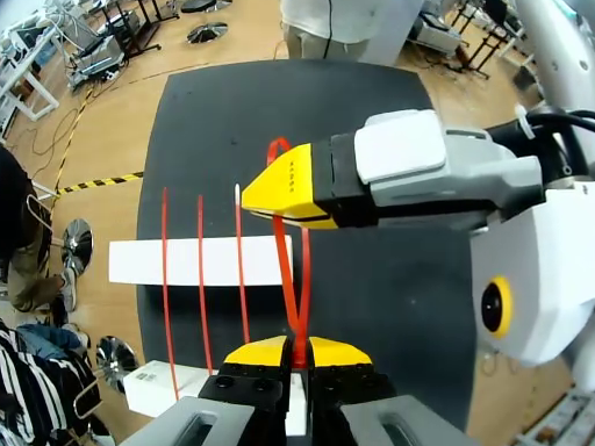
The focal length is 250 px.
(1) Where along the depth axis is the point at column 503, row 241, counting from the camera? (in inches)
Solution: 3.0
(2) Measure the point at column 350, row 267 to the point at column 503, row 241, straight line. (in inches)
Solution: 13.7
(3) Determine whether the point at column 145, row 204 is located at a distance greater than 30 in from the camera.
Solution: no
(4) Report the depth difference of the point at column 150, row 184 with respect to the point at column 323, row 156. (in inches)
Solution: 13.4
(5) What's the distance to the point at column 350, row 267 from the camera position? (in inches)
Solution: 16.4
(6) Determine the distance from the point at column 150, row 184 to the point at column 323, row 156. (in inches)
Solution: 18.2
(7) Verify: the point at column 153, row 77 has smaller depth from the camera than the point at column 156, row 397.
Solution: no
(8) Between the point at column 156, row 397 and the point at column 153, row 77, what's the distance? (in inches)
Solution: 81.7
